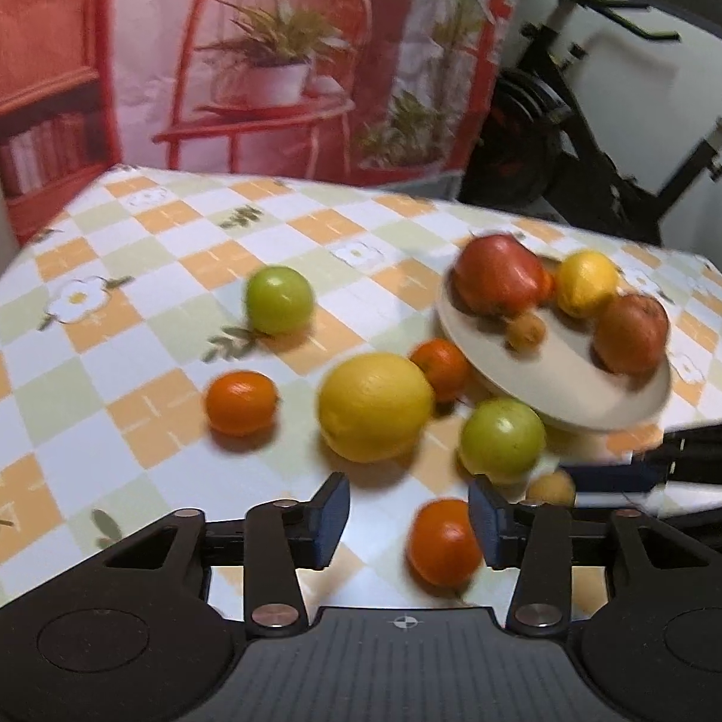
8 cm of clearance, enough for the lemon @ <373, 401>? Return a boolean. True
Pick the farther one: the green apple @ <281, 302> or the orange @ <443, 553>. The green apple, I'd say.
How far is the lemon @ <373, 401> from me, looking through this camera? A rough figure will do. It's 21 cm away.
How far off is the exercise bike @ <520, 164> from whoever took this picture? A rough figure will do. It's 126 cm away.
